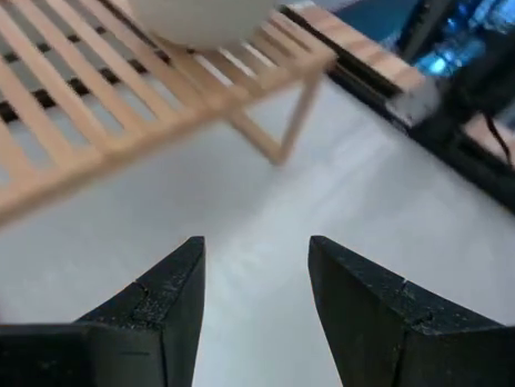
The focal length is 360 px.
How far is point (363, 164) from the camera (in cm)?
55.0
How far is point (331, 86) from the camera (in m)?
0.65
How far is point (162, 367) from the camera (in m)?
0.06
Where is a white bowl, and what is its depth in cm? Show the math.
Pixel: (203, 19)
Edges: (137, 15), (264, 20)
Size in the image = √((264 - 137)² + (20 - 15)²) = 127 px
True size ≈ 10.5 cm
Distance from the camera = focal length × true size / size in the image = 360 × 10.5 / 127 = 29.8 cm
